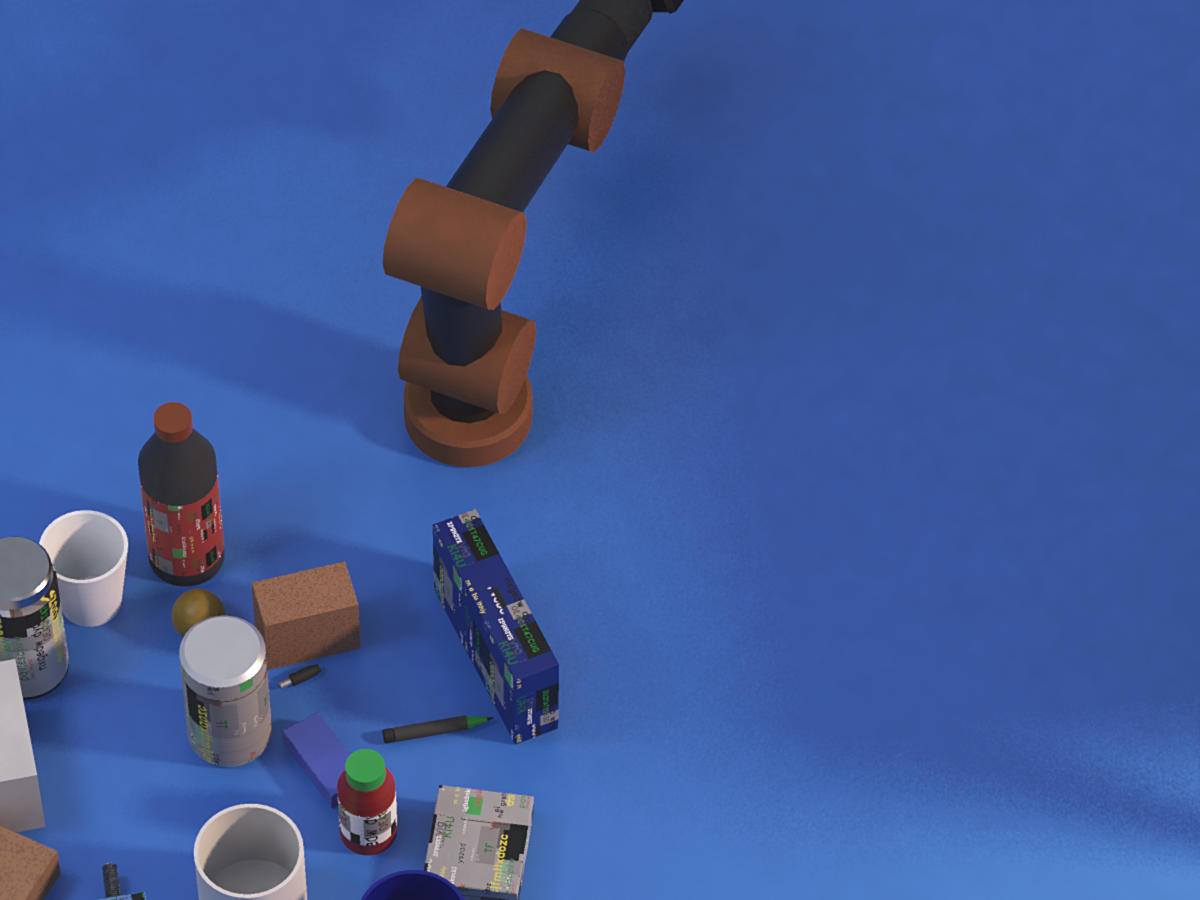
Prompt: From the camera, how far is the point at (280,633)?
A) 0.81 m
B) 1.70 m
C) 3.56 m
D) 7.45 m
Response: C)

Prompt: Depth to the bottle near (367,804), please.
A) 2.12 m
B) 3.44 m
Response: B)

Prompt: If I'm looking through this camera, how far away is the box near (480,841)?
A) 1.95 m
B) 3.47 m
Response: B)

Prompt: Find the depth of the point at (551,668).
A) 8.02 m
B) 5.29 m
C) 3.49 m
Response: C)

